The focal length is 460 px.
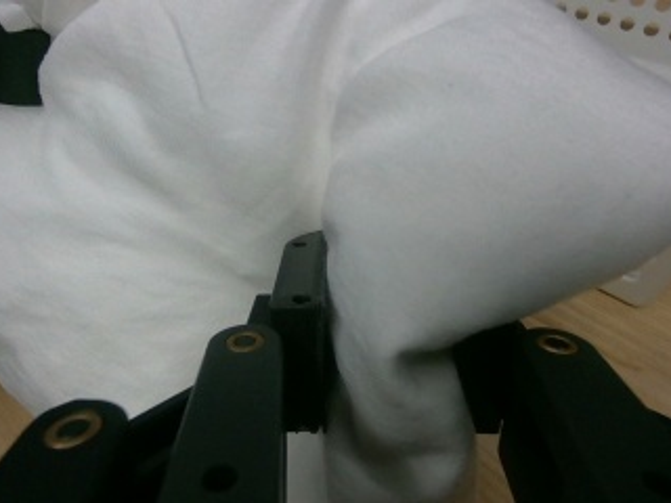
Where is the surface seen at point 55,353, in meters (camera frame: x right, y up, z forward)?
(-0.073, -0.027, 0.117)

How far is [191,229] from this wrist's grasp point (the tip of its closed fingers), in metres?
0.045

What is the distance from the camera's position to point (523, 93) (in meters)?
0.063

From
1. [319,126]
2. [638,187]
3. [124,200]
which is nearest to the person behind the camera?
[638,187]

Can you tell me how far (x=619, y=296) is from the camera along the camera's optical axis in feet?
0.672

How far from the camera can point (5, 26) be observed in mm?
124

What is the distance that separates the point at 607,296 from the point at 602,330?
18 mm

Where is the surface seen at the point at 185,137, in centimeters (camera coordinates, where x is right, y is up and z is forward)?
(-3.9, 3.0, 11.7)

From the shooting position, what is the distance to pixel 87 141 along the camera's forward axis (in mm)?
120

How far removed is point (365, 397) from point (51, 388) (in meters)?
0.084

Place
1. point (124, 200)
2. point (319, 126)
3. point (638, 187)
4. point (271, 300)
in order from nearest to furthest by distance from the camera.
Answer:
point (638, 187) → point (271, 300) → point (319, 126) → point (124, 200)

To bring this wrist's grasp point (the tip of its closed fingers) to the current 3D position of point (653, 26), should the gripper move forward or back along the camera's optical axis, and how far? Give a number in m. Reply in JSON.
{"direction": "forward", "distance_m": 0.181}

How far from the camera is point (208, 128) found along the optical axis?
0.106 m

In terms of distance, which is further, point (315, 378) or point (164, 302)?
point (164, 302)

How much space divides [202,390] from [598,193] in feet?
0.183

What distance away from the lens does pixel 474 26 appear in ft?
0.243

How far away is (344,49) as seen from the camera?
3.75 inches

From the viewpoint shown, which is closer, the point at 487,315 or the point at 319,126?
the point at 487,315

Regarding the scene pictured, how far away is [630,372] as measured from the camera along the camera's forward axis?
188mm

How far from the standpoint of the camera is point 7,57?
0.413ft

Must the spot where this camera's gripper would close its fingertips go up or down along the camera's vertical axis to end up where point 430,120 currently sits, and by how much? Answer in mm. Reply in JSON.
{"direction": "up", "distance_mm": 27}

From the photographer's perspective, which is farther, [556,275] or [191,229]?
[191,229]

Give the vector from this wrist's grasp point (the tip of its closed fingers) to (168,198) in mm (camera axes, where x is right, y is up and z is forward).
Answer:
(-50, 20, 3)

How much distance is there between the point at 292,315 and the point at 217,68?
6.5 cm

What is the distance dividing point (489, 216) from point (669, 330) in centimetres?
18.6

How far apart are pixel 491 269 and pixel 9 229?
136 millimetres

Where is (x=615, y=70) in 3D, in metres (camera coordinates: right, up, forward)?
(0.039, 0.025, 0.063)
